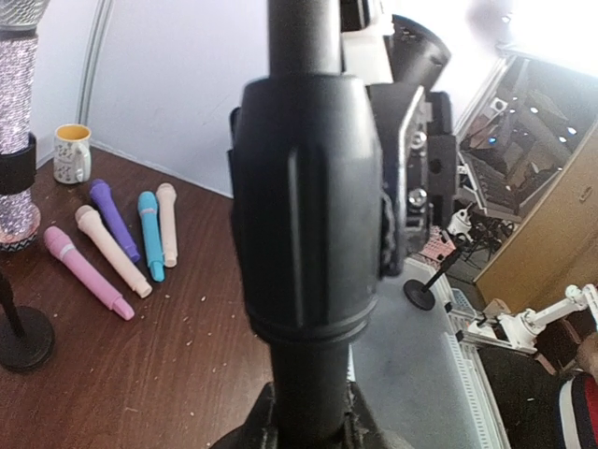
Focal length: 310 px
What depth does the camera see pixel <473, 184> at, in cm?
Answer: about 73.0 cm
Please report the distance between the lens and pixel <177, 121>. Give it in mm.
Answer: about 783 mm
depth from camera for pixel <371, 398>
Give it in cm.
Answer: about 53.9 cm
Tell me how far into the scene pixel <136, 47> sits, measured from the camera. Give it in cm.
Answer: about 65.0 cm
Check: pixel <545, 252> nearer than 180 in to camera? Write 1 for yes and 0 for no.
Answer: 1
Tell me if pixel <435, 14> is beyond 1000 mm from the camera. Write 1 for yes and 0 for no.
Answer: 0
